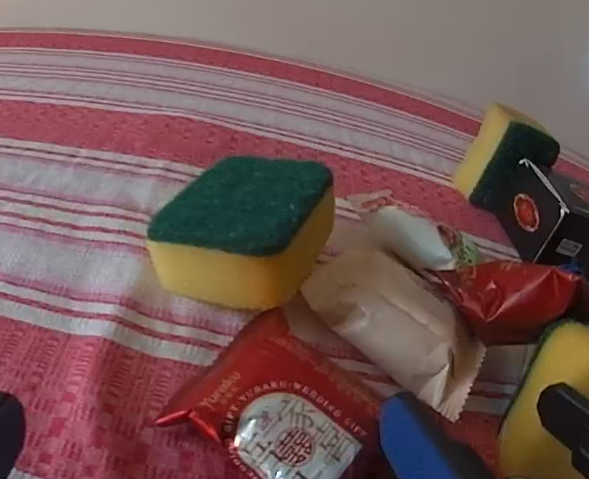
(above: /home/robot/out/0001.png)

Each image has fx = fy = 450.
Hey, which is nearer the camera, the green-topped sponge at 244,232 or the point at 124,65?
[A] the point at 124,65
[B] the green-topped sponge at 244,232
B
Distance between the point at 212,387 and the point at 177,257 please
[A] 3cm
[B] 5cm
B
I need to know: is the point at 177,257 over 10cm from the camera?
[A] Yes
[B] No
A
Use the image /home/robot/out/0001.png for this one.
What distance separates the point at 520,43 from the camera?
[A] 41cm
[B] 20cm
A
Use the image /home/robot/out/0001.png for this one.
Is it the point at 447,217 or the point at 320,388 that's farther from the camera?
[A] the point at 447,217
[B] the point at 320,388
A
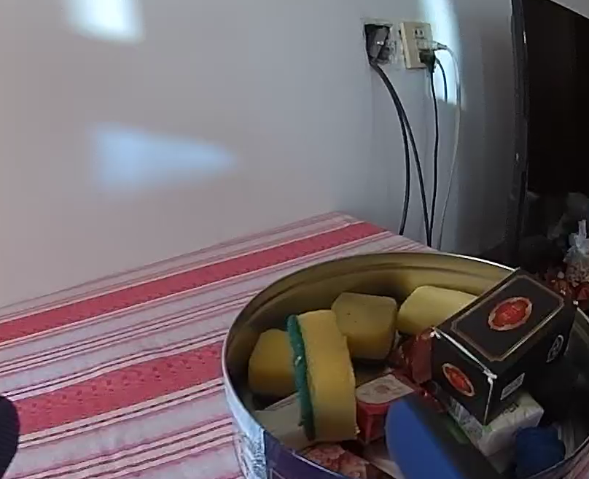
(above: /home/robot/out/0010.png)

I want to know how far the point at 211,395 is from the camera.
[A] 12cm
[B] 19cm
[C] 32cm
C
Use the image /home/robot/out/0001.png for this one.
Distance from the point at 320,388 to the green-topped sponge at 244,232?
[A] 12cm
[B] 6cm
B
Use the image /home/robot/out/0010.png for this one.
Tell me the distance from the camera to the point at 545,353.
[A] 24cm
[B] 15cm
A
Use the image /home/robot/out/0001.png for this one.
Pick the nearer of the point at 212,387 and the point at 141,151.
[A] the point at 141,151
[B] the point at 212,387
B
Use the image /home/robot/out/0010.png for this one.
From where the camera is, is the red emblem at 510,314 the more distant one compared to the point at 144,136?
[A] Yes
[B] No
B
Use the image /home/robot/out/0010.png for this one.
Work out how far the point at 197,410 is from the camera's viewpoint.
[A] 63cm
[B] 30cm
B
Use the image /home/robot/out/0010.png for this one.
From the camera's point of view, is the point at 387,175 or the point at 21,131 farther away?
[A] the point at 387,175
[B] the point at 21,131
A
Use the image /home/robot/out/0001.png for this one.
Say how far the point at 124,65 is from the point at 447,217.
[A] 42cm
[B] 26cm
B
